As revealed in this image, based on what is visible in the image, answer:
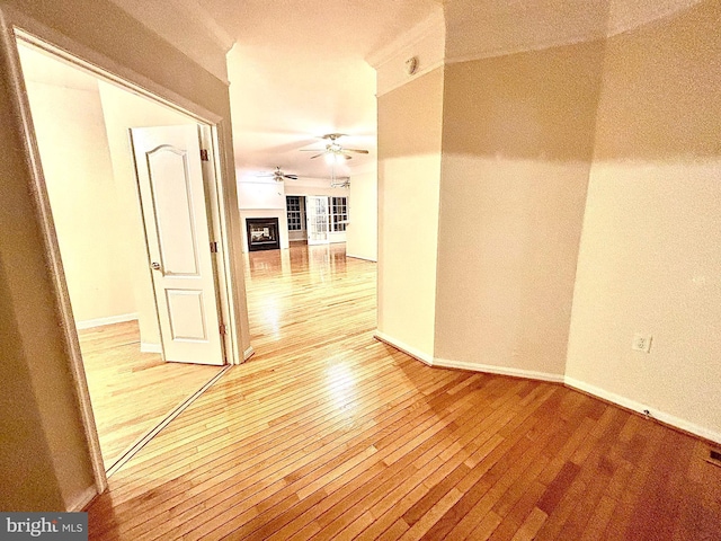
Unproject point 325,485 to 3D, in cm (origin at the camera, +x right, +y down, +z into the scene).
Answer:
(-18, 111, 146)

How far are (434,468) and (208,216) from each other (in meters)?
2.43

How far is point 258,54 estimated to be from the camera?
2.56 metres

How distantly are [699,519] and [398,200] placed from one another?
2563mm

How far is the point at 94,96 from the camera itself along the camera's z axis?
3361 millimetres

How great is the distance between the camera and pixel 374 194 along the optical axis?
25.7 feet

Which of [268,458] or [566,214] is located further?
[566,214]

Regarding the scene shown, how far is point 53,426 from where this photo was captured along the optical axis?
1231 mm

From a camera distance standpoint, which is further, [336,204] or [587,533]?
[336,204]

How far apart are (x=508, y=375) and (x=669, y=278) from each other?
1.25m

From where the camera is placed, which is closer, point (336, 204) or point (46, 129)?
point (46, 129)

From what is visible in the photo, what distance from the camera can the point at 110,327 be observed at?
3.62 m

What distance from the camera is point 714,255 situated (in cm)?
162

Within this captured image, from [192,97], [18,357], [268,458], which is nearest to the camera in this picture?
[18,357]

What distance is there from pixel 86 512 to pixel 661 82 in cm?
385

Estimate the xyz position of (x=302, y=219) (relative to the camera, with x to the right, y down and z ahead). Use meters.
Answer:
(-2.71, -2.40, 13.19)

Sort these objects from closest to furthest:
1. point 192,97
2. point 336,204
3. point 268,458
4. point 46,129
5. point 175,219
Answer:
point 268,458, point 192,97, point 175,219, point 46,129, point 336,204

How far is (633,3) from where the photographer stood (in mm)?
1746

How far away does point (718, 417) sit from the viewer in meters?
1.69

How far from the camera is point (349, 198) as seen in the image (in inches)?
338

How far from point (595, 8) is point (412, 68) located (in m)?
1.20

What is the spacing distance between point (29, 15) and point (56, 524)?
206 cm

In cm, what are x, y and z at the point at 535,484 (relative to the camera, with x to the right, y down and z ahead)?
(90, 110, 145)
